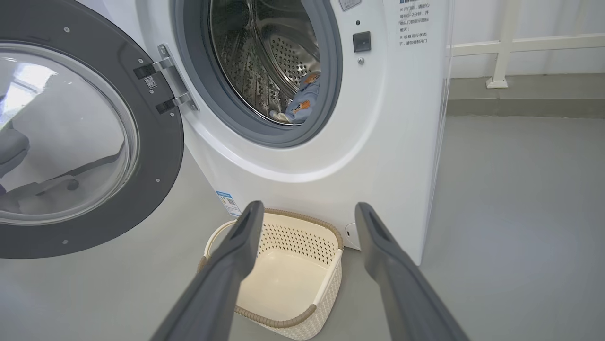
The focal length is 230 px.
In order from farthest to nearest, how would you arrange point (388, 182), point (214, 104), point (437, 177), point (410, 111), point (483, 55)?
point (483, 55), point (437, 177), point (214, 104), point (388, 182), point (410, 111)

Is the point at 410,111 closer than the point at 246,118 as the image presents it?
Yes

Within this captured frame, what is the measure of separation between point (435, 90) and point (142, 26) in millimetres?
493

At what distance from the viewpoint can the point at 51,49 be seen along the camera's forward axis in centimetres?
32.9

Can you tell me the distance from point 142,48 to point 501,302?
0.803 meters

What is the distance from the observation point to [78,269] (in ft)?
2.386

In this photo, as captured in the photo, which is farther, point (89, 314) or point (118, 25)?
point (89, 314)

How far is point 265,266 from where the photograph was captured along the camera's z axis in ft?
1.926

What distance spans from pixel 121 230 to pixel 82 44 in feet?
1.186

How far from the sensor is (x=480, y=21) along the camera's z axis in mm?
787

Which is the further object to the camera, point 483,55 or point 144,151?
point 483,55

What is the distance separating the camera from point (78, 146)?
37.7cm

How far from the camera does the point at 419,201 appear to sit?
14.35 inches

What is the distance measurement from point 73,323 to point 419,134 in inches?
35.97

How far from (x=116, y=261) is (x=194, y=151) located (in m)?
0.484

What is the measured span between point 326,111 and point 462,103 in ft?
2.618

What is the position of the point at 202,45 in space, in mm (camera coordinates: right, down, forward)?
(-190, -235, 433)

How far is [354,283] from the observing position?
487mm

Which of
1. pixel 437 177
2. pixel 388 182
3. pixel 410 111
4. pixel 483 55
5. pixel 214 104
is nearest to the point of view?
pixel 410 111

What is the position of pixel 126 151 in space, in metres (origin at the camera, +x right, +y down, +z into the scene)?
(-0.337, -0.033, 0.436)

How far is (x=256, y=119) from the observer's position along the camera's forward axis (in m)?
0.516

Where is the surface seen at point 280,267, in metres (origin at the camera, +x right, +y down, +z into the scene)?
(-0.055, 0.244, 0.573)

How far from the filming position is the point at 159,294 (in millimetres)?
586
